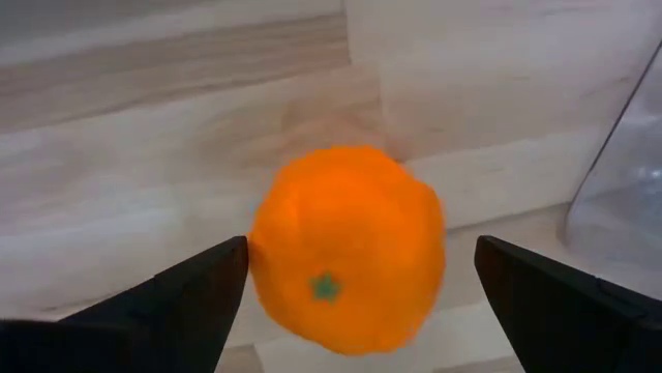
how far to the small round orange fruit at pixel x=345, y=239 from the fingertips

Roughly 1 cm.

